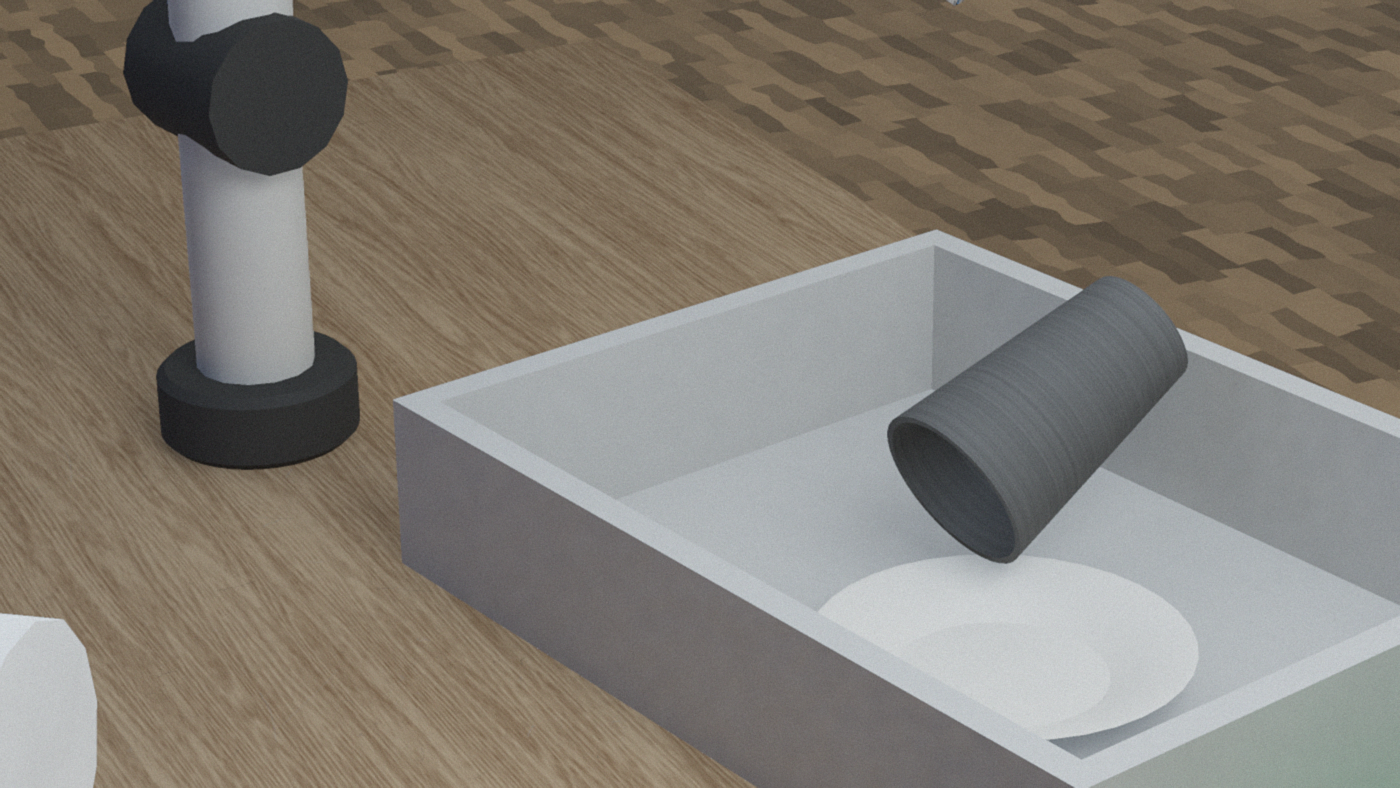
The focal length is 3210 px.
[INFO] the plate seen at 1028,637 camera distance: 4.2 ft
[INFO] farther of pixel 809,679 and pixel 740,66: Pixel 740,66
[INFO] depth of the cup seen at 1037,417: 4.1 ft
[INFO] pixel 404,418 depth from viewpoint: 4.3 ft
[INFO] pixel 1333,382 depth value: 11.4 ft
